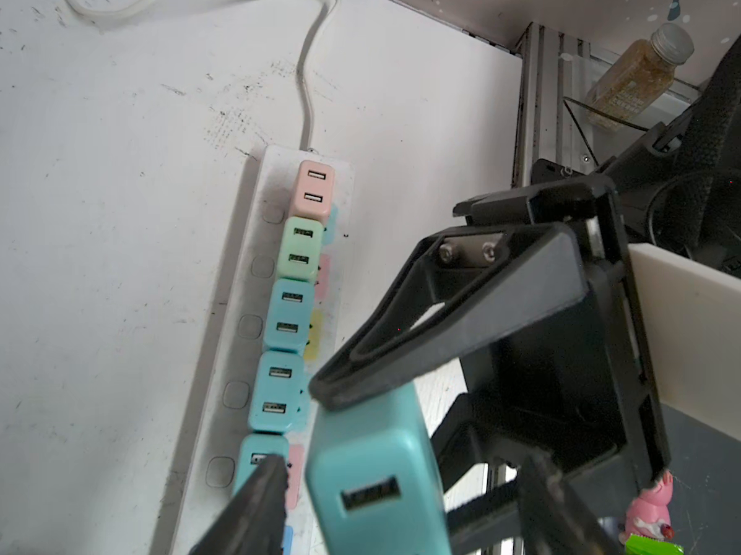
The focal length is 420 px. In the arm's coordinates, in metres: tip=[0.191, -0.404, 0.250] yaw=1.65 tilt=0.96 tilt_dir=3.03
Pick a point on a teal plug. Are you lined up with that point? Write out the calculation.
Teal plug: at (376, 511)
Where the gripper would land, going straight down: (399, 472)
Gap right in the image: about -0.006 m
Gap up in the image: about -0.007 m
Image right, in the arm's axes = (cos(yaw), sin(yaw)) = (cos(1.65), sin(1.65)) = (-0.079, 0.997)
Image up, in the arm's axes = (-sin(yaw), cos(yaw)) = (-0.997, -0.079)
Move = gap right * image right + gap up * image up = -0.006 * (-0.079, 0.997) + (-0.007) * (-0.997, -0.079) = (0.007, -0.005) m
New position = tip + move = (0.191, -0.404) + (0.007, -0.005) = (0.198, -0.409) m
Length of the move = sqrt(0.007^2 + (-0.005)^2) = 0.009 m
Lined up (within 0.02 m)? 0.009 < 0.02, so yes
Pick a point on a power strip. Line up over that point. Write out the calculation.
Power strip: at (233, 358)
Where the gripper would land, going straight down: (399, 472)
Gap right in the image: about -0.061 m
Gap up in the image: about 0.060 m
Image right, in the arm's axes = (cos(yaw), sin(yaw)) = (cos(1.65), sin(1.65)) = (-0.079, 0.997)
Image up, in the arm's axes = (-sin(yaw), cos(yaw)) = (-0.997, -0.079)
Move = gap right * image right + gap up * image up = -0.061 * (-0.079, 0.997) + 0.060 * (-0.997, -0.079) = (-0.055, -0.066) m
New position = tip + move = (0.191, -0.404) + (-0.055, -0.066) = (0.136, -0.470) m
Length of the move = sqrt((-0.055)^2 + (-0.066)^2) = 0.086 m
Already lined up (within 0.02 m)? 0.086 >= 0.02, so no
